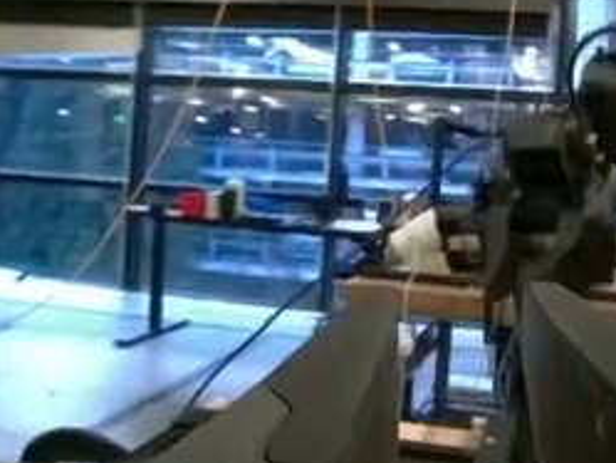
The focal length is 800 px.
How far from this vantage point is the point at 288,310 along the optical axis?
4.962m

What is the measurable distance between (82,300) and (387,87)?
238.3 centimetres

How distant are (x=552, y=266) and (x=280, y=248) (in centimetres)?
445.9

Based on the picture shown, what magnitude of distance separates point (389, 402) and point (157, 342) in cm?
480.8

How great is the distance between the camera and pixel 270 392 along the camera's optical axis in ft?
0.246

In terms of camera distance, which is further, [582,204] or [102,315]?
[102,315]

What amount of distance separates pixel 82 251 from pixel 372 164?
1968mm

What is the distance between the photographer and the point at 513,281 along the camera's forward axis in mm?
574

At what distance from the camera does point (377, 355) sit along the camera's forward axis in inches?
3.27

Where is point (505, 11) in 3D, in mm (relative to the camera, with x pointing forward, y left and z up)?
(4710, -1206, 1338)

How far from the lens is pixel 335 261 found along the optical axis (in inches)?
186.89

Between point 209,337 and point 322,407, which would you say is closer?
point 322,407

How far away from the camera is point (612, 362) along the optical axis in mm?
78

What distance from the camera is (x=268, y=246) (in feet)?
16.439

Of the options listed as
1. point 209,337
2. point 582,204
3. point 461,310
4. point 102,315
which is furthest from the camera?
point 102,315

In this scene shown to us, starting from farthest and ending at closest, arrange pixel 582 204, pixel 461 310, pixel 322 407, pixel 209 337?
1. pixel 209 337
2. pixel 461 310
3. pixel 582 204
4. pixel 322 407

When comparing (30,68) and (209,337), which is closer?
(209,337)

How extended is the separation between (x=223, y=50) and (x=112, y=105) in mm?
815

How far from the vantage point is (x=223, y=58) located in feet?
16.941

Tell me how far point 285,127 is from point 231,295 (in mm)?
1099

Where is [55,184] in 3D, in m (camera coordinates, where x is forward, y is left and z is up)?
(5.425, 1.627, 0.315)

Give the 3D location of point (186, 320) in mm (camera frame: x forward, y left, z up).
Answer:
(5172, 740, -550)

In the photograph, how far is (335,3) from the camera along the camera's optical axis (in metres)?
4.987
